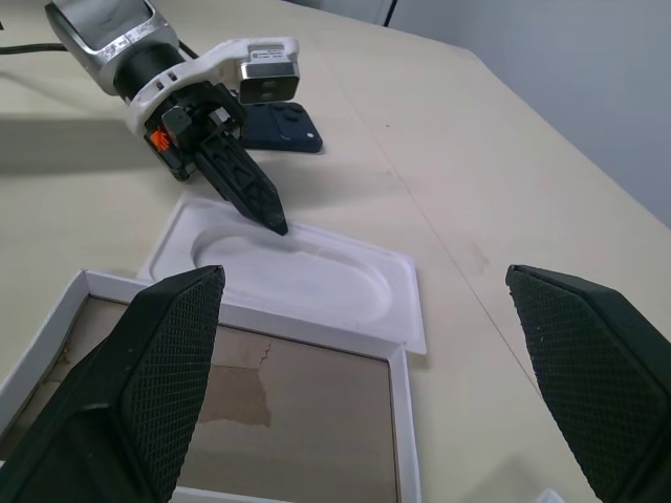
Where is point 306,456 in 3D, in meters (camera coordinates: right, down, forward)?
(-0.011, 0.096, 0.193)

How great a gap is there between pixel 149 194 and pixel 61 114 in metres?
0.112

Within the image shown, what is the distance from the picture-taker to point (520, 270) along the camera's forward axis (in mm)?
99

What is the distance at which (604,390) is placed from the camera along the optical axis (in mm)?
67

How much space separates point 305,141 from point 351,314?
18.4 centimetres

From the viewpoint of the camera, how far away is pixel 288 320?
0.763 feet

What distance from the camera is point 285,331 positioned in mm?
234

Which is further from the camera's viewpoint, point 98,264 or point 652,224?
point 652,224

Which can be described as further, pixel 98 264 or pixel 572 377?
pixel 98 264

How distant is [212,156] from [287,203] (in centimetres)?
7.4

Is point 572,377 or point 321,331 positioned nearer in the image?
point 572,377

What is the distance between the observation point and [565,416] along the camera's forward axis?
0.257 feet

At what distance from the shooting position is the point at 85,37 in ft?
0.791

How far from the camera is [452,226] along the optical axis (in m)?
0.375

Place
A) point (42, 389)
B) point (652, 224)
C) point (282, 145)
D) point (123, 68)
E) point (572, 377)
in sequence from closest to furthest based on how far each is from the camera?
point (572, 377), point (42, 389), point (123, 68), point (282, 145), point (652, 224)

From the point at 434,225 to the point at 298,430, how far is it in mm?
227

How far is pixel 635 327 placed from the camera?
67 millimetres

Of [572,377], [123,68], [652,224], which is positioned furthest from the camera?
[652,224]

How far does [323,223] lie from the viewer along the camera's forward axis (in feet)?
1.046

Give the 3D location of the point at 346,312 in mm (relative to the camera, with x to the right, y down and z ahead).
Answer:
(10, 39, 262)

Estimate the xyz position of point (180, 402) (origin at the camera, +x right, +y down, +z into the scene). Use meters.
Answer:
(-0.027, 0.027, 0.074)

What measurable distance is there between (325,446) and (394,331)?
0.089m

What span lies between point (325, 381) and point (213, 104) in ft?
0.589
